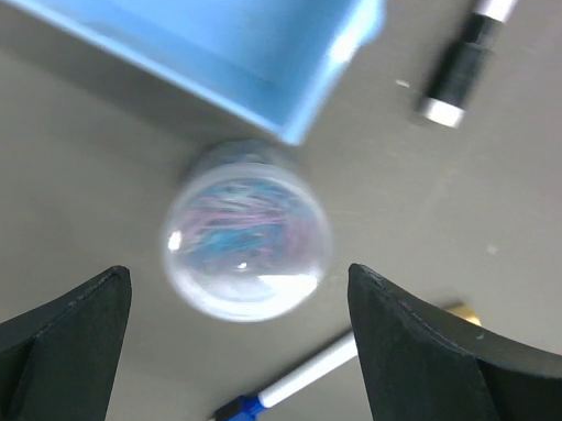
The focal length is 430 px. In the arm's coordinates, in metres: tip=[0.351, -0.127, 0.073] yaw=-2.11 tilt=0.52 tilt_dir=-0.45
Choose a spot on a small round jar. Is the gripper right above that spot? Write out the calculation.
Small round jar: pixel (248, 245)
Where the gripper would land: (239, 260)
Gap right in the picture ≈ 0.004 m
Gap up in the picture ≈ 0.006 m
Picture right, in the arm's axes = (cos(yaw), sin(yaw)) = (cos(-2.11), sin(-2.11)) = (-0.513, -0.858)
Picture up, in the arm's axes = (-sin(yaw), cos(yaw)) = (0.858, -0.513)
Move = gap right * picture right + gap up * picture up = 0.004 * (-0.513, -0.858) + 0.006 * (0.858, -0.513) = (0.003, -0.007) m
Target = tip + move = (0.351, -0.127) + (0.003, -0.007) = (0.354, -0.134) m
Distance to move = sqrt(0.003^2 + (-0.007)^2) = 0.008 m
Lined up (within 0.02 m)? 0.008 < 0.02, so yes
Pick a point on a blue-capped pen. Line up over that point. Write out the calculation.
Blue-capped pen: pixel (300, 384)
Where the gripper would land: (239, 260)
Gap right in the picture ≈ 0.031 m
Gap up in the picture ≈ -0.092 m
Picture right, in the arm's axes = (cos(yaw), sin(yaw)) = (cos(-2.11), sin(-2.11)) = (-0.513, -0.858)
Picture up, in the arm's axes = (-sin(yaw), cos(yaw)) = (0.858, -0.513)
Move = gap right * picture right + gap up * picture up = 0.031 * (-0.513, -0.858) + (-0.092) * (0.858, -0.513) = (-0.095, 0.021) m
Target = tip + move = (0.351, -0.127) + (-0.095, 0.021) = (0.256, -0.106) m
Distance to move = sqrt((-0.095)^2 + 0.021^2) = 0.097 m
Lined up before the move (within 0.02 m)? 0.097 >= 0.02, so no
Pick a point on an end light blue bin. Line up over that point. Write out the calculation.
End light blue bin: pixel (208, 34)
Where the gripper would land: (239, 260)
Gap right in the picture ≈ -0.013 m
Gap up in the picture ≈ 0.081 m
Picture right, in the arm's axes = (cos(yaw), sin(yaw)) = (cos(-2.11), sin(-2.11)) = (-0.513, -0.858)
Picture up, in the arm's axes = (-sin(yaw), cos(yaw)) = (0.858, -0.513)
Move = gap right * picture right + gap up * picture up = -0.013 * (-0.513, -0.858) + 0.081 * (0.858, -0.513) = (0.076, -0.030) m
Target = tip + move = (0.351, -0.127) + (0.076, -0.030) = (0.427, -0.157) m
Distance to move = sqrt(0.076^2 + (-0.030)^2) = 0.082 m
Lined up before the move (within 0.02 m)? 0.082 >= 0.02, so no
